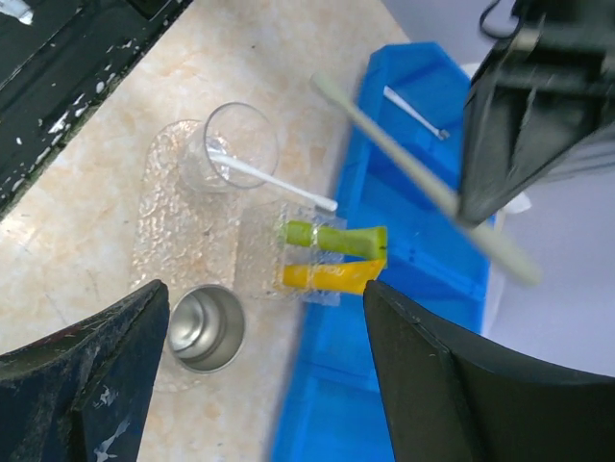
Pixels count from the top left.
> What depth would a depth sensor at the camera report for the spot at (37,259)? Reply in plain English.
That's 35.3 cm.
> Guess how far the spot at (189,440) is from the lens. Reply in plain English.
Approximately 42.5 cm.
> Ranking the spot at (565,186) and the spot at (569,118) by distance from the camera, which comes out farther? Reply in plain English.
The spot at (565,186), by depth.
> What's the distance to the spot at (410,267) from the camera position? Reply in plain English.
About 51.6 cm from the camera.
